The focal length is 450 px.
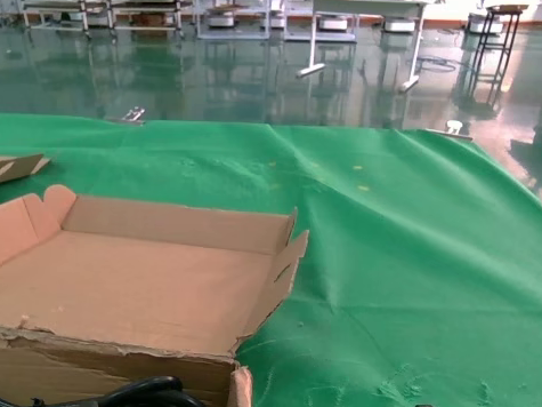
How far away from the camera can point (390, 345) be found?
0.32 meters

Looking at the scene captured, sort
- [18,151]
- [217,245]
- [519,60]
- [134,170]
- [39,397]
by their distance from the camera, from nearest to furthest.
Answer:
1. [39,397]
2. [217,245]
3. [134,170]
4. [18,151]
5. [519,60]

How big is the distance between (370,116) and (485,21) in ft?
6.43

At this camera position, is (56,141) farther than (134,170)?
Yes

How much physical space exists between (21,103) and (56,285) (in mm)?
3230

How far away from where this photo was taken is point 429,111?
9.754ft

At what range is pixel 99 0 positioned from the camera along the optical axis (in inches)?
194.00

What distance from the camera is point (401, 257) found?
419 mm

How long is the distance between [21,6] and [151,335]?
19.899ft

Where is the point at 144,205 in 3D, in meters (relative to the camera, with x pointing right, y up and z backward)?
(-0.130, -0.002, -0.451)

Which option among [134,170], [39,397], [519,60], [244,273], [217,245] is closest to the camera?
[39,397]

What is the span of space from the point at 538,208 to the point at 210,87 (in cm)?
307.6

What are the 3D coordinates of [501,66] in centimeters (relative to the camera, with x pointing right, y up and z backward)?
(189.1, 111.7, -385.8)

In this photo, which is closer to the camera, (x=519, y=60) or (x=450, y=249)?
(x=450, y=249)

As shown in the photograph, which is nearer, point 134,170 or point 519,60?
point 134,170

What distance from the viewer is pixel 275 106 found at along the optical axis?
3035mm

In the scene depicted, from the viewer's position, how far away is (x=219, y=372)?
0.825 ft

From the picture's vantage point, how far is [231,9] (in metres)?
4.83

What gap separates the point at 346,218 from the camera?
47.6cm

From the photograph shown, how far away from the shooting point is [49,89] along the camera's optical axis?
10.817 ft

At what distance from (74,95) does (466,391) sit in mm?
3425

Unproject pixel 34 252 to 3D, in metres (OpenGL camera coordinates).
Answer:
(-0.214, -0.044, -0.388)

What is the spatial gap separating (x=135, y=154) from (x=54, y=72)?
360.0cm
